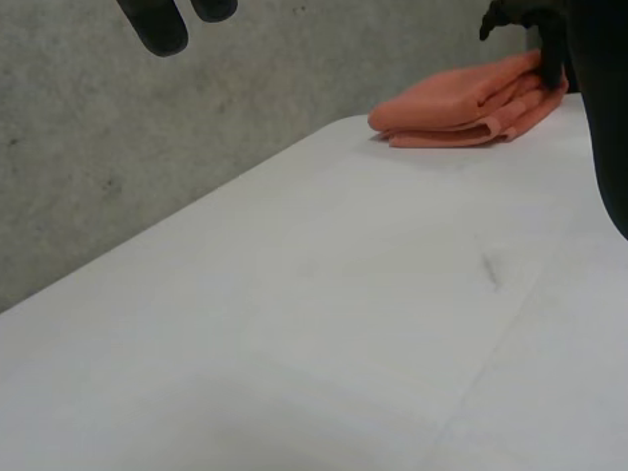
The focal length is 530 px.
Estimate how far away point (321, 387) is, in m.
0.316
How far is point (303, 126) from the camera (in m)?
0.931
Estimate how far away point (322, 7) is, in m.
0.963
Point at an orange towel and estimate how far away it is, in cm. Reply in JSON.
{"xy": [493, 102], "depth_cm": 61.3}
